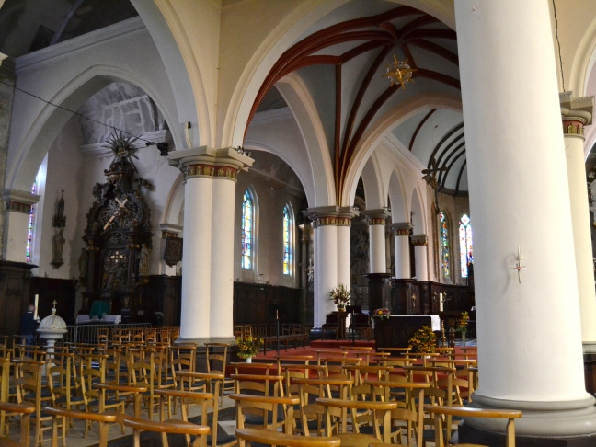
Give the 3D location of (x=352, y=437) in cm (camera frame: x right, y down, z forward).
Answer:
(31, 122, 311)

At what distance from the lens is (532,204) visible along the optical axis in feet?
13.3

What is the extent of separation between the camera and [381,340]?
38.5ft

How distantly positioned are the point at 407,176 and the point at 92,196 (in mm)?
12478

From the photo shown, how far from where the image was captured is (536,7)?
14.6ft

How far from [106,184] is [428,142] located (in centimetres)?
1298

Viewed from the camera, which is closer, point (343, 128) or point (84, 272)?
point (343, 128)

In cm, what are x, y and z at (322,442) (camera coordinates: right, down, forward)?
(11, 98, 243)

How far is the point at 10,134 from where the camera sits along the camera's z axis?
15.5 metres

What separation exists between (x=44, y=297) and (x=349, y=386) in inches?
634

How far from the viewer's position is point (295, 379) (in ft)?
15.4

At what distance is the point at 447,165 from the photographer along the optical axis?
2623 centimetres

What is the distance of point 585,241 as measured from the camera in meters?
8.18

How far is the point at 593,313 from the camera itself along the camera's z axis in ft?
26.6

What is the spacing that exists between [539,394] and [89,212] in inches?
769

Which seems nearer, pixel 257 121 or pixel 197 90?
pixel 197 90

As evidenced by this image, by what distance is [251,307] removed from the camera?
23.5m

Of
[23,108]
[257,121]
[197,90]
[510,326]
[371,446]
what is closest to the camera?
[371,446]

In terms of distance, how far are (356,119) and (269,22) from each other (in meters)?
6.14

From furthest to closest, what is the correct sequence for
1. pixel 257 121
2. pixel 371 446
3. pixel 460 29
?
pixel 257 121 > pixel 460 29 > pixel 371 446

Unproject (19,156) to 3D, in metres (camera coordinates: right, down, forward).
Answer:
(-7.74, -1.85, 15.27)

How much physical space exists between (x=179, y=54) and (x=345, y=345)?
28.0 ft

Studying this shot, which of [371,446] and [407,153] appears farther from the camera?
[407,153]
